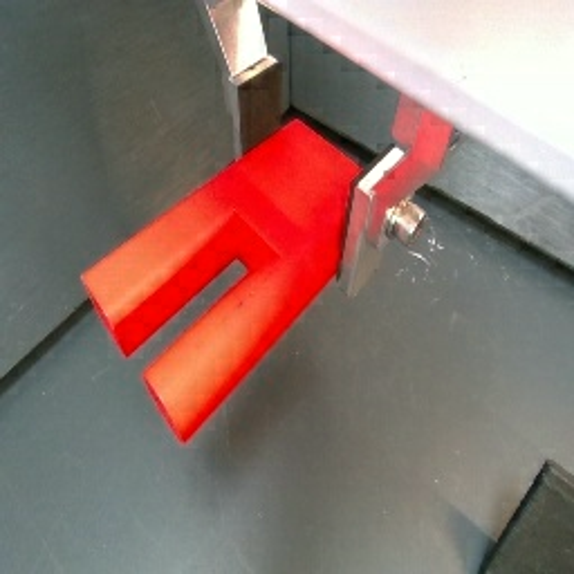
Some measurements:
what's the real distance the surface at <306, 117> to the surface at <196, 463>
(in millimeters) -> 212mm
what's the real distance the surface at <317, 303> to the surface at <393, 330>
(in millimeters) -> 44mm
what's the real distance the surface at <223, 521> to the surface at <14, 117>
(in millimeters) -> 173mm
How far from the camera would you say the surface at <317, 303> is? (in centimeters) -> 20.2cm
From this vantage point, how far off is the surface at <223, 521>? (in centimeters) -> 14.8cm
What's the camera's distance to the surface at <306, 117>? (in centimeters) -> 28.2cm
